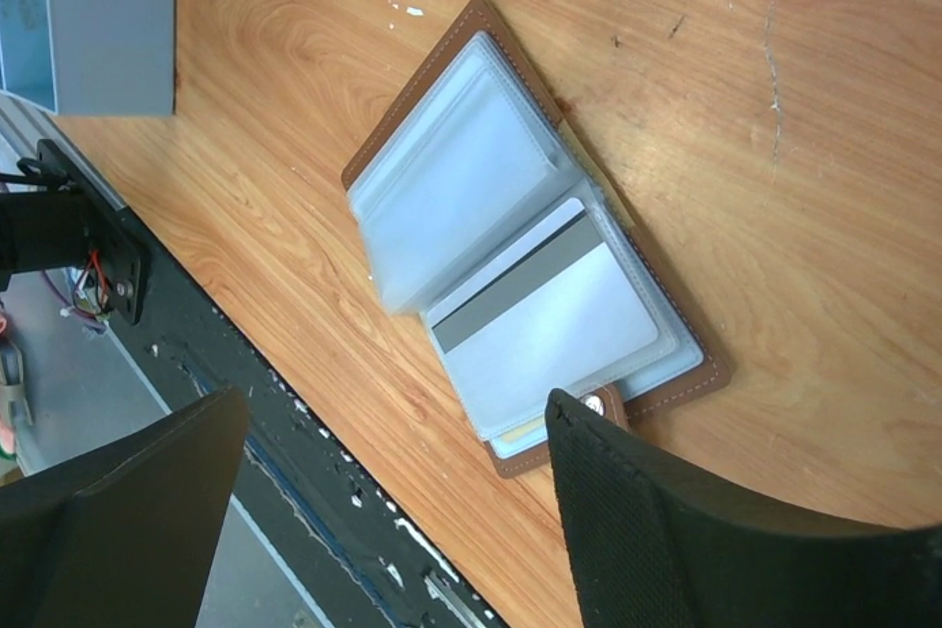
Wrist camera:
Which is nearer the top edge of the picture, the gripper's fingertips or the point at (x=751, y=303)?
the point at (x=751, y=303)
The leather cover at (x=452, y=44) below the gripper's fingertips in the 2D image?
no
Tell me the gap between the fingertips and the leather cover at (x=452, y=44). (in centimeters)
14.7 centimeters
